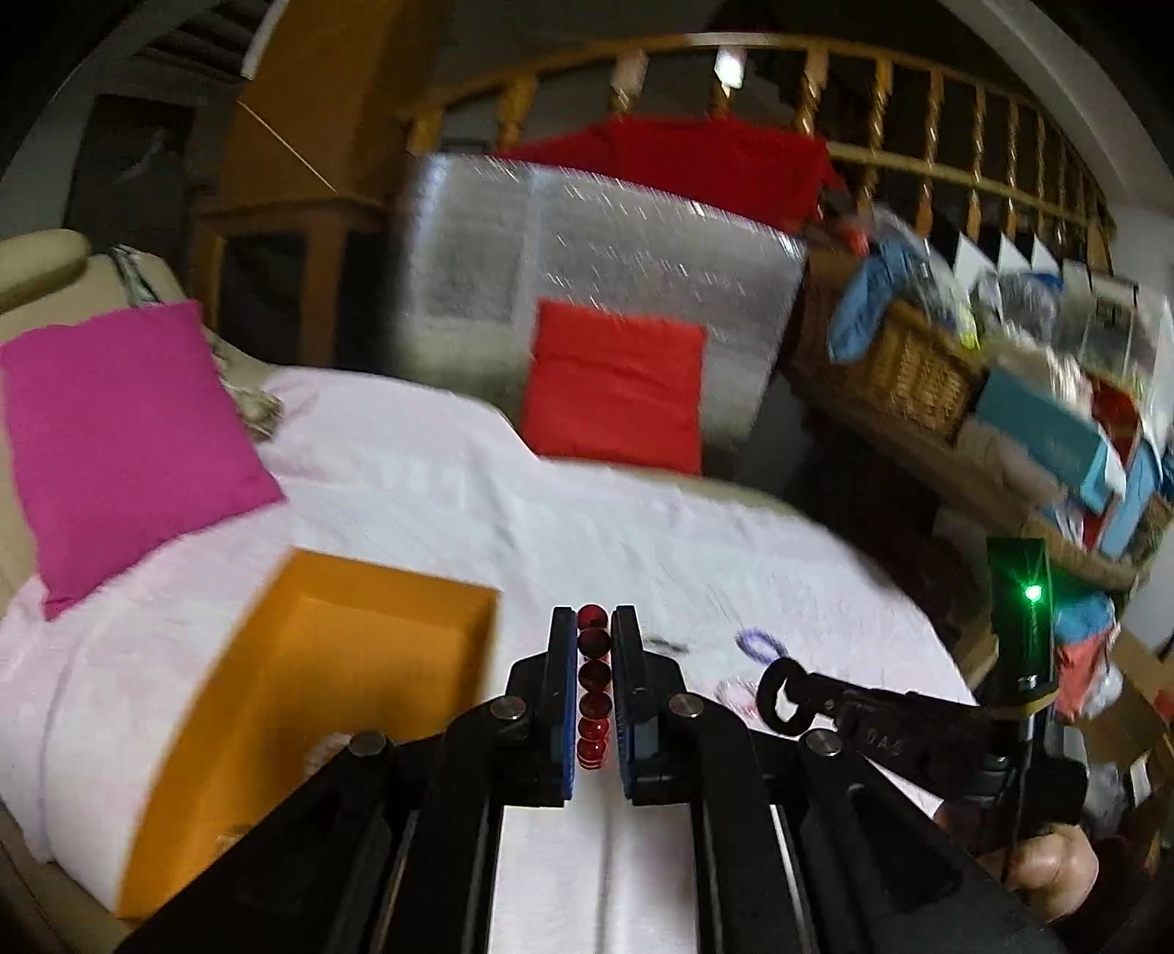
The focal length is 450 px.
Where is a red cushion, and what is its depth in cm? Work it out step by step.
Pixel: (613, 389)
Opposite edges: (529, 376), (700, 397)
Size in pixels = sqrt((700 - 529)**2 + (397 - 376)**2) = 172 px
Physical size ~ 39.1 cm
Depth = focal length * physical size / size in pixels = 450 * 39.1 / 172 = 102.3 cm
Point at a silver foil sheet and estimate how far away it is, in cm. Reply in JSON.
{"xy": [491, 236], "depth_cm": 91.8}
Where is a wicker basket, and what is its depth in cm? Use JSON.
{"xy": [915, 372], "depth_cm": 66.3}
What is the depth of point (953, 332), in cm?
57.7
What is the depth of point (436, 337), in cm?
103.9
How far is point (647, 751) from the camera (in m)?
0.072
